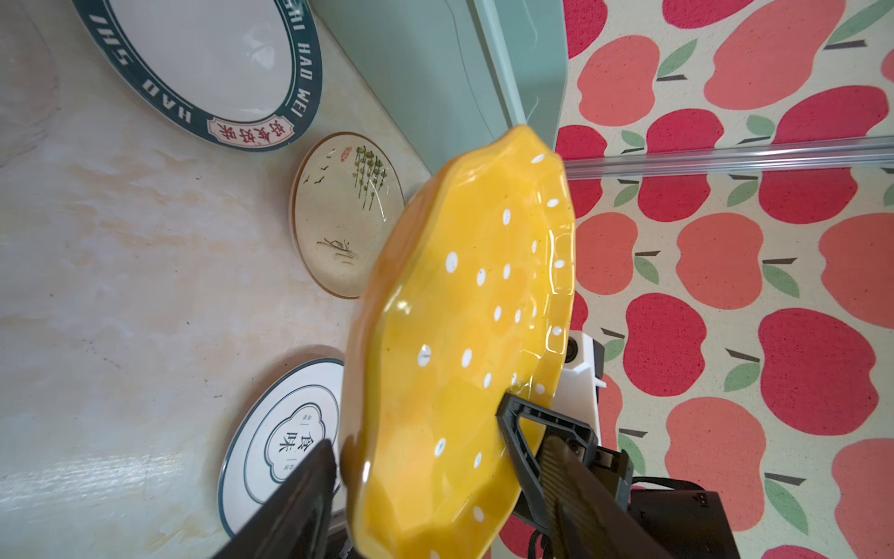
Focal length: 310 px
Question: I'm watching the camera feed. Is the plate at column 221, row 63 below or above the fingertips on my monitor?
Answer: above

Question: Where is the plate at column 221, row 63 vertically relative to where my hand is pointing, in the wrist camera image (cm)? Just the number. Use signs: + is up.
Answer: 11.8

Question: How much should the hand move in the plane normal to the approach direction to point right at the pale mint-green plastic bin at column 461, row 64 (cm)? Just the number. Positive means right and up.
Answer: (2.7, 12.4)

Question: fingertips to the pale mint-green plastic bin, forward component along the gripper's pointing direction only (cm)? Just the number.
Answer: 32.0

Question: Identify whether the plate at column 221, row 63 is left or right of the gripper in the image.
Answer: left

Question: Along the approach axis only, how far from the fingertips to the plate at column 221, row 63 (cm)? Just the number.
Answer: 24.5

